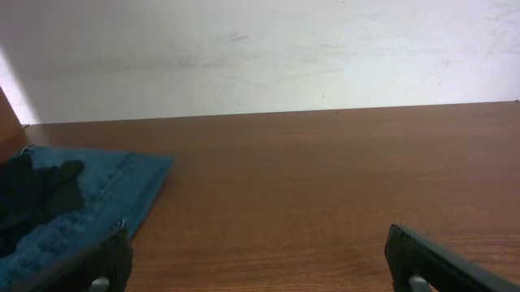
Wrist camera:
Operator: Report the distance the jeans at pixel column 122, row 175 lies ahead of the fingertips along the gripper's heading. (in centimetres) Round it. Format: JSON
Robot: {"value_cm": 23}
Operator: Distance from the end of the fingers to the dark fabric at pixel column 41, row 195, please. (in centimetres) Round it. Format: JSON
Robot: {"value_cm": 32}
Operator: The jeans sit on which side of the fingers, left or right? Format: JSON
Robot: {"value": "left"}
